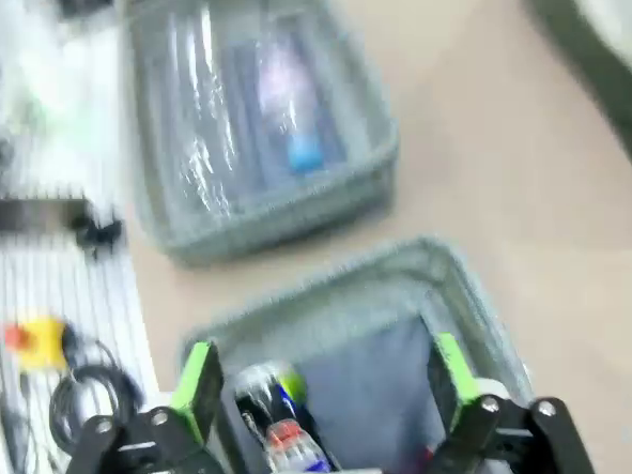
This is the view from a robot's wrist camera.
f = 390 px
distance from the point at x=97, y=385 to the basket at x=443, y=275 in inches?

18.0 in

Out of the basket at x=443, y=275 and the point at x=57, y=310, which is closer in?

the basket at x=443, y=275

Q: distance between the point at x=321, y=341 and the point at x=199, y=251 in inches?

4.9 in

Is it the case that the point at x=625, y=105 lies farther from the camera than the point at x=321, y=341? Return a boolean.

true

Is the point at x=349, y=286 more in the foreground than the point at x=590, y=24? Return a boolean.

true

